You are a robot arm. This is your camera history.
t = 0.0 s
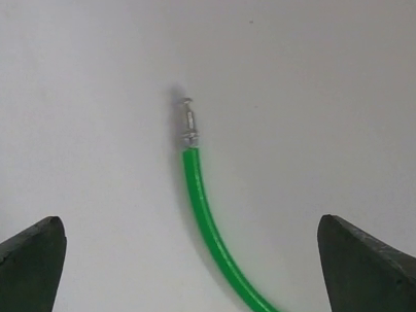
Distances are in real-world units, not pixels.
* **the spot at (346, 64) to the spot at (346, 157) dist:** 65 millimetres
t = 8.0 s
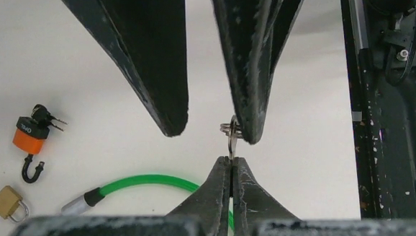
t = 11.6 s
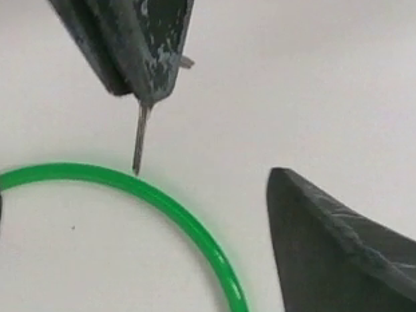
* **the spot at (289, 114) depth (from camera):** 393 millimetres
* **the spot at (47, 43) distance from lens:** 432 millimetres
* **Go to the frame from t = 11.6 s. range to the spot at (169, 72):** 130 millimetres
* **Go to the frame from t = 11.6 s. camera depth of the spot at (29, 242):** 426 millimetres
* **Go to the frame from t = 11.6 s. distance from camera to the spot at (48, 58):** 431 millimetres
